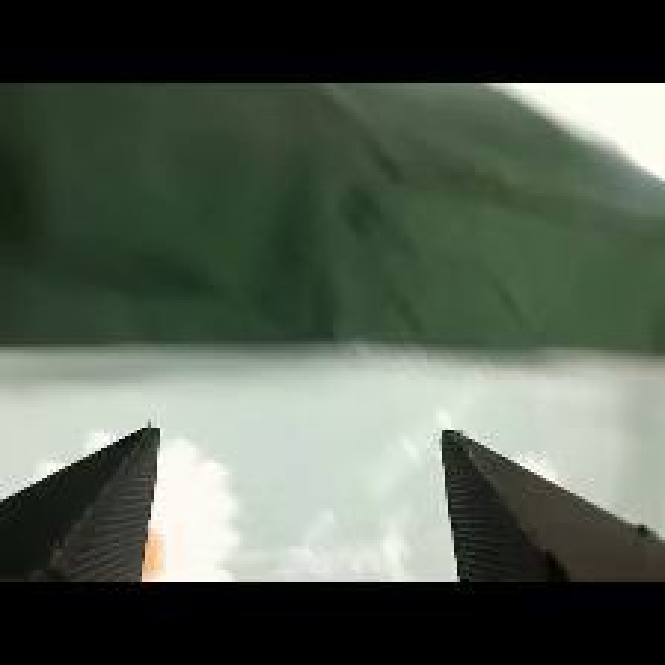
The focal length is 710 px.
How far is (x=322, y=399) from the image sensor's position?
37.7cm

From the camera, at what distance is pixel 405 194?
1.306 feet

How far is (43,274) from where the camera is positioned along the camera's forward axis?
274 mm

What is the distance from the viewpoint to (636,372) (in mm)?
602

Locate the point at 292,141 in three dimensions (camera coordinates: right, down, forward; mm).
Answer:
(-8, -98, 343)

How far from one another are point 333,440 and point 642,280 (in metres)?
0.347

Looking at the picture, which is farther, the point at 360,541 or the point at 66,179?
the point at 360,541

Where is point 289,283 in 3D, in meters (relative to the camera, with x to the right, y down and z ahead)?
(-0.010, -0.030, 0.353)

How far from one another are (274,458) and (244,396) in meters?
0.039

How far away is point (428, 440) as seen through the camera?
1.438 feet

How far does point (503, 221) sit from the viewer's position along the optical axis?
18.07 inches

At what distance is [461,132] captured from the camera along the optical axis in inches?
16.59

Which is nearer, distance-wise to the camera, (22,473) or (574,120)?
(22,473)

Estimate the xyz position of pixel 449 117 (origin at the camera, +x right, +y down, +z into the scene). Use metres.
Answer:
(0.081, -0.132, 0.412)

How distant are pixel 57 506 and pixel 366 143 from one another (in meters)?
0.320

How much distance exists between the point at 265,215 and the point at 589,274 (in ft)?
0.992

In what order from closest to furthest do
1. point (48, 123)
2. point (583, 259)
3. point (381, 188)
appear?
point (48, 123), point (381, 188), point (583, 259)

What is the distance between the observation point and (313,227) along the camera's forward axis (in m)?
0.358

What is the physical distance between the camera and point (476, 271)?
44.7cm

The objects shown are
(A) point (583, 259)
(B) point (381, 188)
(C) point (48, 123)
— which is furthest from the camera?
(A) point (583, 259)

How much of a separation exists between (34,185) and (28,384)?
0.076 m

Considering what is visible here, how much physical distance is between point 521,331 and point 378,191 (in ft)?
0.544

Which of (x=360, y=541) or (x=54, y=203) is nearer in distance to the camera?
(x=54, y=203)
